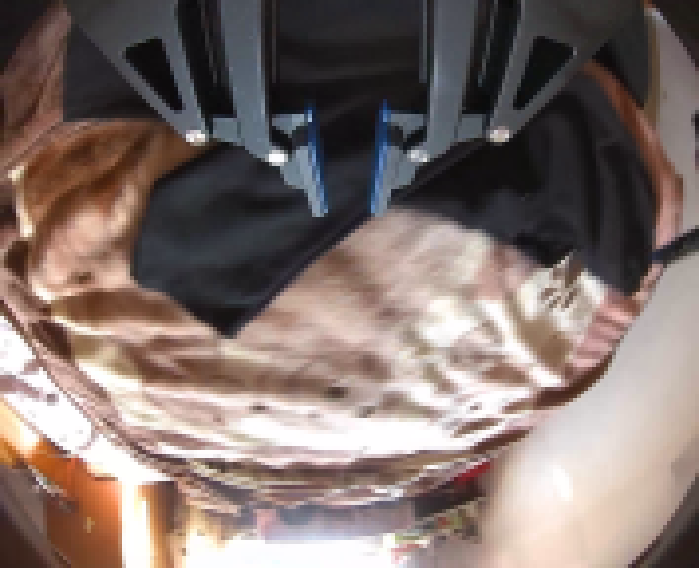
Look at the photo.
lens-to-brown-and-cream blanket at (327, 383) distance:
35.9 centimetres.
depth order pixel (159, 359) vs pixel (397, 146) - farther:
Pixel (159, 359).
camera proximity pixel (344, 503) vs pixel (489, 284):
Pixel (489, 284).
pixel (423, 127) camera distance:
6.6 centimetres.
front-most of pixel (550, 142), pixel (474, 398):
Pixel (550, 142).
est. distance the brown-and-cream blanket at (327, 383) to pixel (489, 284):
25.9 centimetres.
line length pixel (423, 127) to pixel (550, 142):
23.9 centimetres.
